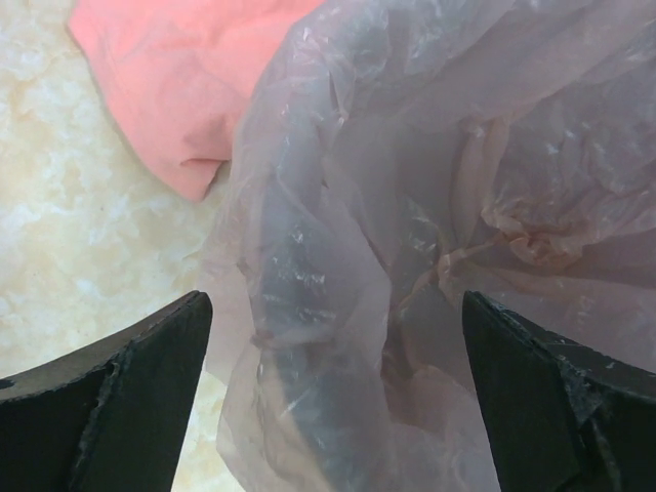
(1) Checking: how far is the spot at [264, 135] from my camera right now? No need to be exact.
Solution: In this image, the depth of the spot at [264, 135] is roughly 0.12m.
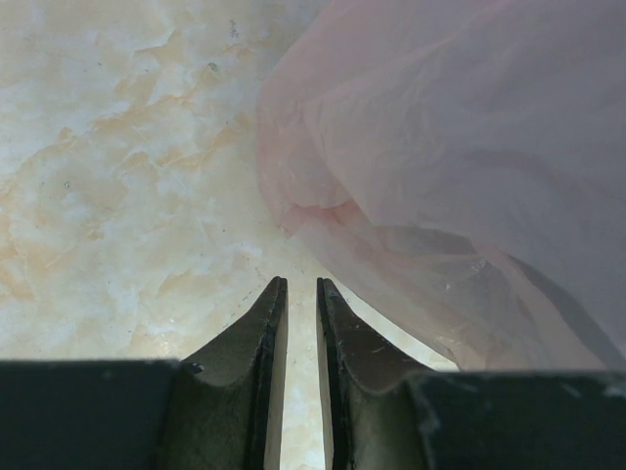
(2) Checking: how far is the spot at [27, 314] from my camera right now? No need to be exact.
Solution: In this image, the depth of the spot at [27, 314] is roughly 0.21m.
